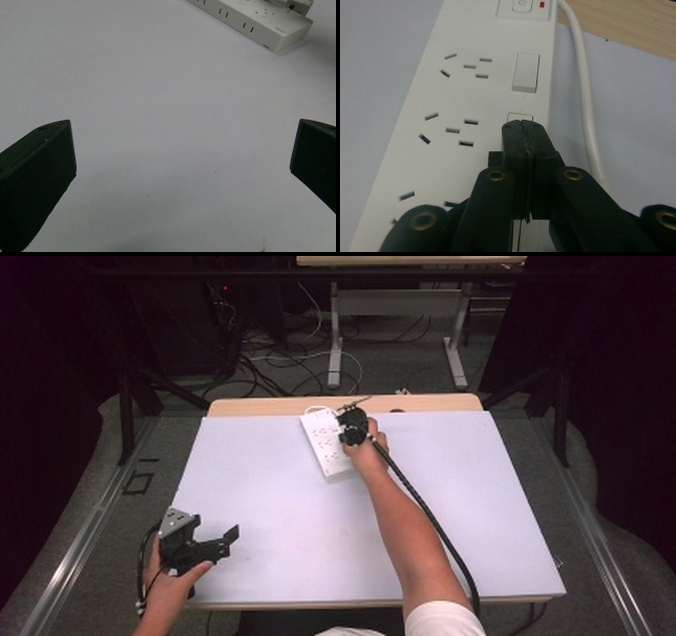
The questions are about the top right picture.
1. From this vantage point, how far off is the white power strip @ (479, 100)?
The camera is separated from the white power strip @ (479, 100) by 130 mm.
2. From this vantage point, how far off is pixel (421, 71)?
The camera is separated from pixel (421, 71) by 140 mm.
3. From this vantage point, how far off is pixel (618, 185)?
The camera is separated from pixel (618, 185) by 130 mm.
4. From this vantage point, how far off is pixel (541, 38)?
The camera is separated from pixel (541, 38) by 149 mm.
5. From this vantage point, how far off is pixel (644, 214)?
The camera is separated from pixel (644, 214) by 62 mm.
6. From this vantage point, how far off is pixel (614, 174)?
The camera is separated from pixel (614, 174) by 133 mm.
